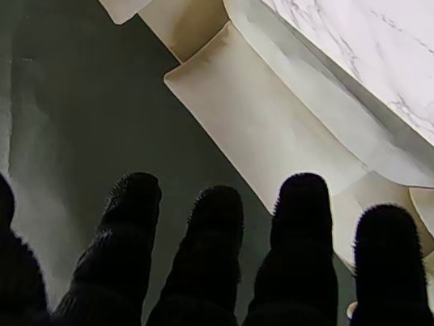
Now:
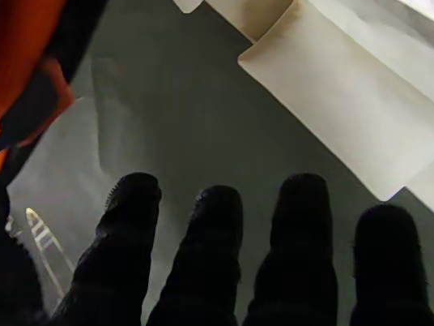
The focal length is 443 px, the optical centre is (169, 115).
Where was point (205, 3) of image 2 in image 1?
[137, 17]
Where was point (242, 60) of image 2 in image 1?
[168, 78]
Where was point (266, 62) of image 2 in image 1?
[191, 83]
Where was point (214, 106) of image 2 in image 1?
[134, 122]
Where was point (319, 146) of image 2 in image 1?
[232, 172]
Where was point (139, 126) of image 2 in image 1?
[55, 135]
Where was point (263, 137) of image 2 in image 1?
[179, 158]
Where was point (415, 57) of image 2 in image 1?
[328, 97]
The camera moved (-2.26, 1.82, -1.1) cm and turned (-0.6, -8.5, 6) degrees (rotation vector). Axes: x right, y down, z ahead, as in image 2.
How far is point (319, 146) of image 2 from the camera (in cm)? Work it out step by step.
In image 1: (232, 172)
Lens distortion: small
Without the rotation = (232, 172) rotated by (0.6, 8.5, -6) degrees = (306, 159)
Disparity in x = 306 - 319 = -13 px
Pixels from centre = 306 - 169 = 137 px
Depth = (focal length * move right - pixels from centre * move ahead) / disparity = (443 * (-2.26) - 137 * (-1.1)) / (-13) = (-1001.18 - (-150.7)) / (-13) = -850.48 / (-13) = 65.4 cm
